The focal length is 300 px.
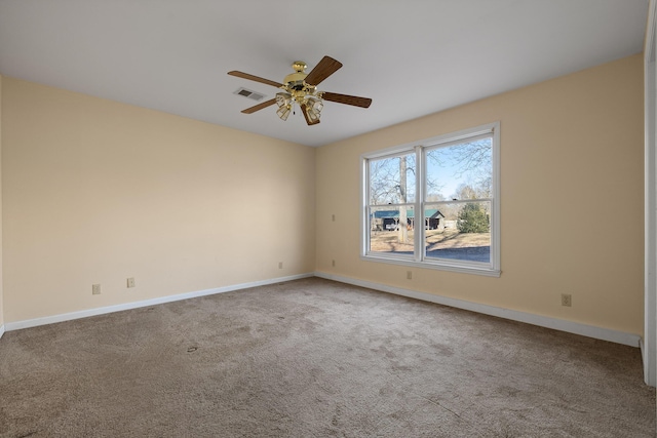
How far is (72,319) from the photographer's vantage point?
137 inches

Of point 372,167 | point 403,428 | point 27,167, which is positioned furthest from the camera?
point 372,167

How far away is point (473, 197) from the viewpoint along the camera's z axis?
398 cm

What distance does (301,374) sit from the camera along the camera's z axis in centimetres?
227

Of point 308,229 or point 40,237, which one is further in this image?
point 308,229

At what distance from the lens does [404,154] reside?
4.77m

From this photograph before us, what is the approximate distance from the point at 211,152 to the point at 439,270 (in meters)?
3.84

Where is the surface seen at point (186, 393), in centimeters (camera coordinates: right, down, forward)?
(-95, 117, 203)

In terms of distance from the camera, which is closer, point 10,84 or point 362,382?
point 362,382

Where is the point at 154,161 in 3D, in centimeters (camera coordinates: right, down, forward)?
(-239, -79, 417)

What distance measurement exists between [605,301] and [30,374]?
195 inches

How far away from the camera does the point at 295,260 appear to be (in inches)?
230

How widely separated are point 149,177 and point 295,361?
127 inches

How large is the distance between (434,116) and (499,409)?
3.57 m

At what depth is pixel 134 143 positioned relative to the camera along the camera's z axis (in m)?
4.00

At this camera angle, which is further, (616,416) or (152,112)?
(152,112)

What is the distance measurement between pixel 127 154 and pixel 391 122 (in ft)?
12.1

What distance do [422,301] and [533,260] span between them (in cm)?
151

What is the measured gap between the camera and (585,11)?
2.17 m

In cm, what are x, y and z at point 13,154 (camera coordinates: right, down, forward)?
(-332, -68, 320)

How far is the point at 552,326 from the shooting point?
3.20 m

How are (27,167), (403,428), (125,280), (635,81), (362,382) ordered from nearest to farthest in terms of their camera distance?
1. (403,428)
2. (362,382)
3. (635,81)
4. (27,167)
5. (125,280)

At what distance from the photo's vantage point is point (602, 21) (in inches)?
89.5
